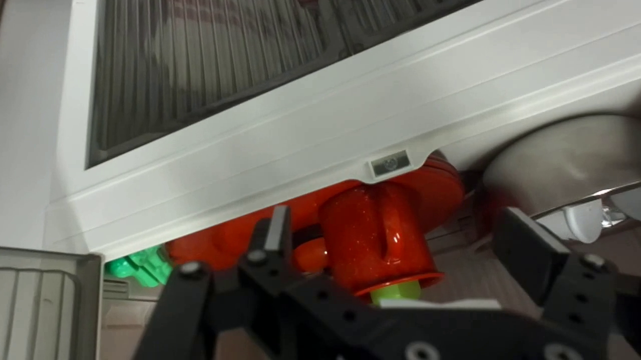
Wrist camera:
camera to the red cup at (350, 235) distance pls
about 28.5 centimeters

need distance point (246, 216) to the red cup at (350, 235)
about 8.4 centimeters

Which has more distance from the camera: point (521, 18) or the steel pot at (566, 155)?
the steel pot at (566, 155)

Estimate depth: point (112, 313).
about 27.5 centimeters

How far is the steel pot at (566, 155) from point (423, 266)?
about 12.6 centimeters

